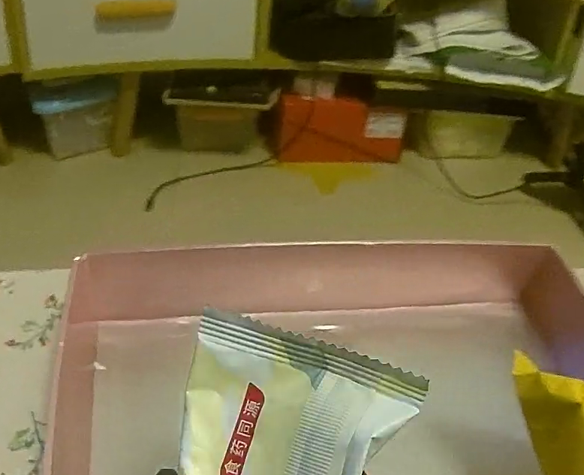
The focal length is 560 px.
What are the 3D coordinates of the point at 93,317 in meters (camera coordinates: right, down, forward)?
(-0.096, 0.037, 0.259)

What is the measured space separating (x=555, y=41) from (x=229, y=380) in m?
1.029

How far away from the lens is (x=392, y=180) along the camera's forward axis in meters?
1.028

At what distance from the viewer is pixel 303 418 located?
0.131m

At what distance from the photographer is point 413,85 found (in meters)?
0.967

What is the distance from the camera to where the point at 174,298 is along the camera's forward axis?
275 mm

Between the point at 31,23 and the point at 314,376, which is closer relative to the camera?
the point at 314,376

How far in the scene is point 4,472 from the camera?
0.209 m

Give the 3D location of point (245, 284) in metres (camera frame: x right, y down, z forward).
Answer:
(-0.023, 0.023, 0.279)

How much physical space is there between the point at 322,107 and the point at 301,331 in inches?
29.41

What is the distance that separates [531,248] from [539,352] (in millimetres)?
59

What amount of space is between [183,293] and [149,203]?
0.670 meters

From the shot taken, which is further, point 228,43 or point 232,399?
point 228,43

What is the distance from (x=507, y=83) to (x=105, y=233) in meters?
0.730

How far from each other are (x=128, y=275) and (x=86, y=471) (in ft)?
0.312

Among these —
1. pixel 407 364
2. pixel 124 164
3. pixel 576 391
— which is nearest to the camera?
pixel 576 391

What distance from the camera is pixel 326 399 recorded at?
0.430ft

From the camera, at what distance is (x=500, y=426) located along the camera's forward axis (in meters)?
0.253

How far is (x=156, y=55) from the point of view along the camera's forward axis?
870 mm

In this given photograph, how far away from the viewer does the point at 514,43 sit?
94.3cm

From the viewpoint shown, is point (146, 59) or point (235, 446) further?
point (146, 59)

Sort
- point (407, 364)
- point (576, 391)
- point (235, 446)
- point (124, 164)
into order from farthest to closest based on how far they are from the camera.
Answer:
point (124, 164)
point (407, 364)
point (576, 391)
point (235, 446)

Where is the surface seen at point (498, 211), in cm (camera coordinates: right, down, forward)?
(38.0, -5.8, 99.5)
